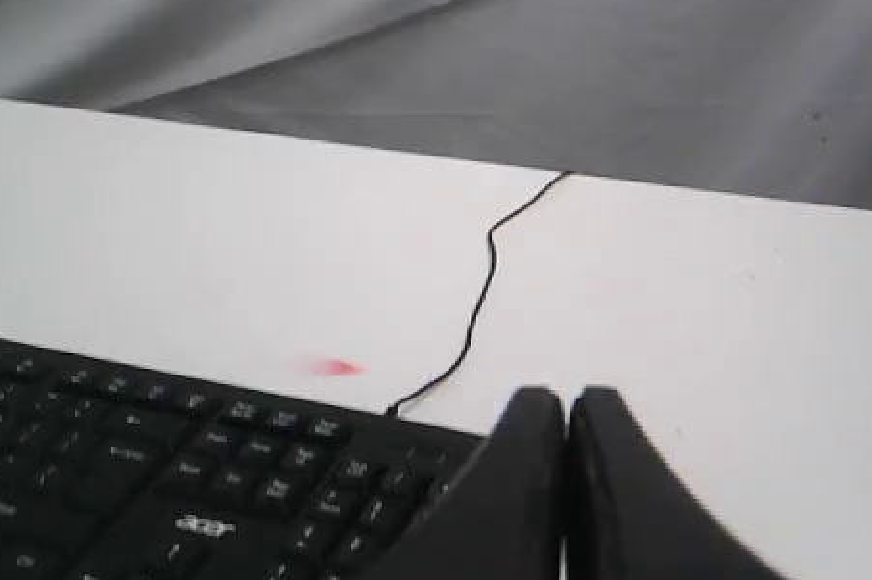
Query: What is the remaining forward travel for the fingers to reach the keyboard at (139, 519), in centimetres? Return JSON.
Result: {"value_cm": 19.2}
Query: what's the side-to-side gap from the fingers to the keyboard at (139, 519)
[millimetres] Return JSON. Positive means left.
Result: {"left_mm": 151}
